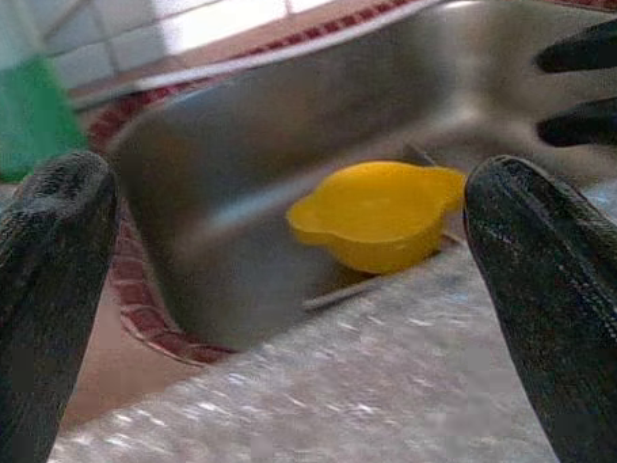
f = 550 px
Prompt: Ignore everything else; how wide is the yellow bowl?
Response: about 114 millimeters

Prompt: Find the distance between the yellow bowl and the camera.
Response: about 425 millimeters

